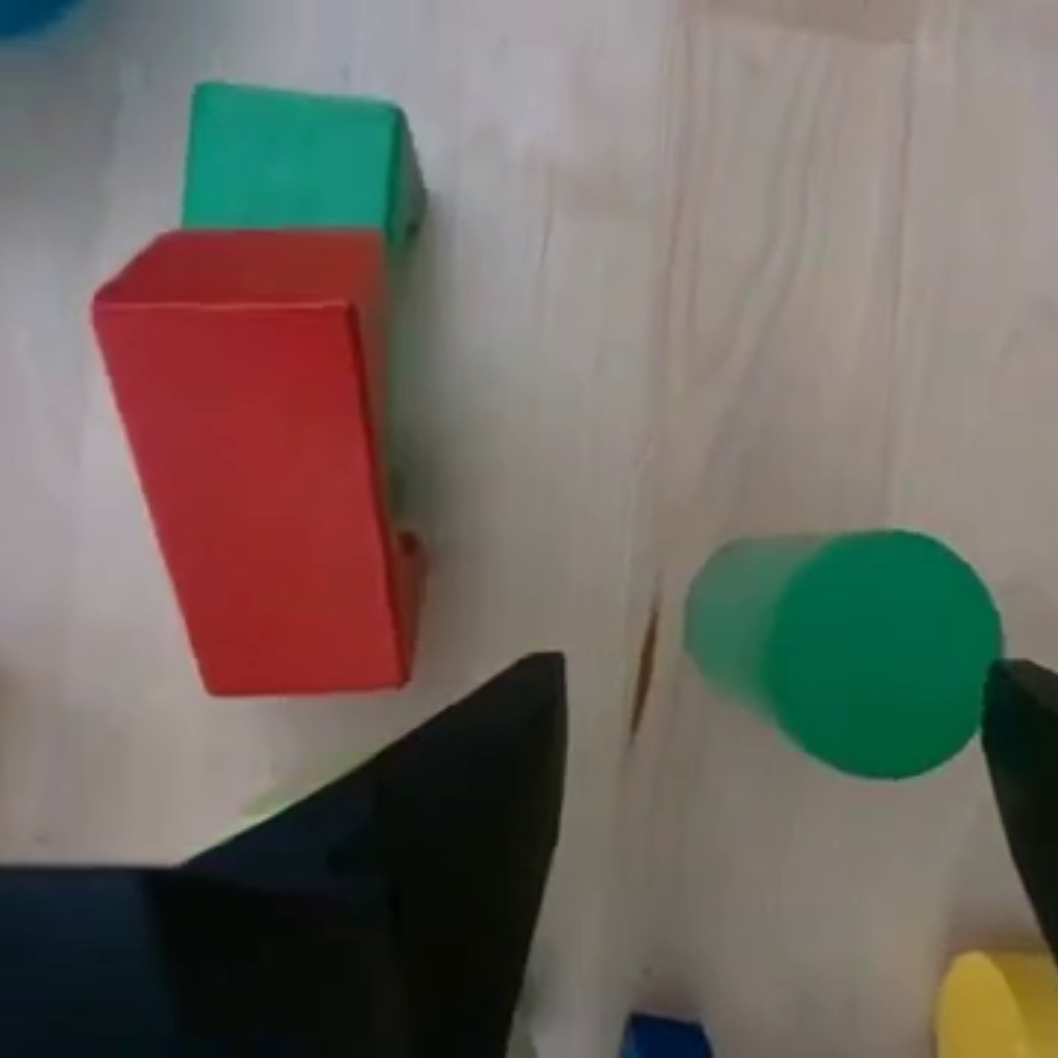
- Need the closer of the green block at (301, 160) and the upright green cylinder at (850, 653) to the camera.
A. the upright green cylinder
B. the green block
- A.
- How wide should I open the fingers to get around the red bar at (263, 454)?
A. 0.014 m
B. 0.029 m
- B.
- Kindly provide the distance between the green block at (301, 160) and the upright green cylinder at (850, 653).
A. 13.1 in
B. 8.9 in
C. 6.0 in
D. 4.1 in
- D.
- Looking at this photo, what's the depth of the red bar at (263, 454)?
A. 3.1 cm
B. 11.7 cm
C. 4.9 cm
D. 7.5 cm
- B.
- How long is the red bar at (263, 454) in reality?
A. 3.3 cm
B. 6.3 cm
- B.
